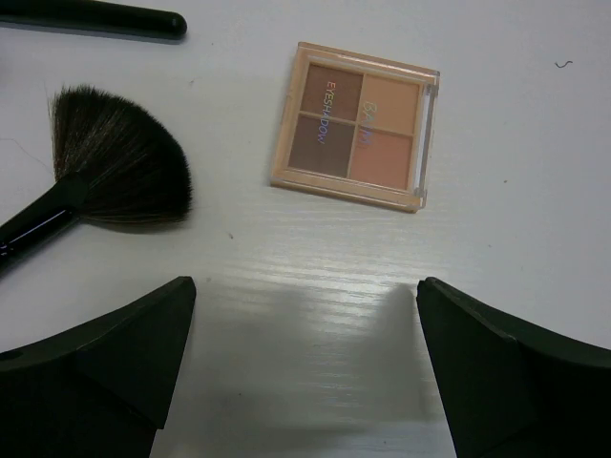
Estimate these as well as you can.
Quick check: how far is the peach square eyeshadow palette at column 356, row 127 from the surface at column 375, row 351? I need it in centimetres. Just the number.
9.8
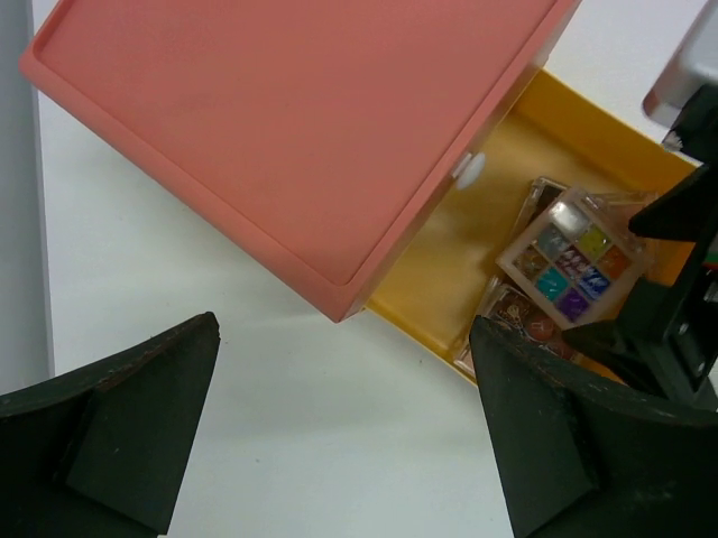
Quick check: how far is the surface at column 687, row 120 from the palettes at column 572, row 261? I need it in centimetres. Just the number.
17.1
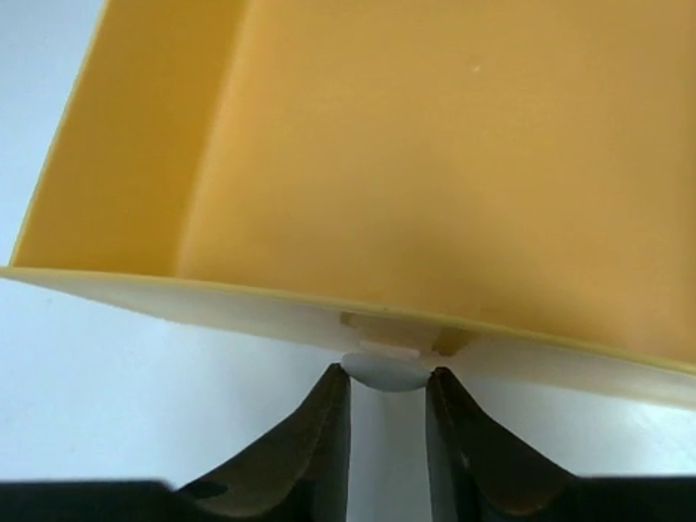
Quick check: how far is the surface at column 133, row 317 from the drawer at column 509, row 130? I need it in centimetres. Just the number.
13.8
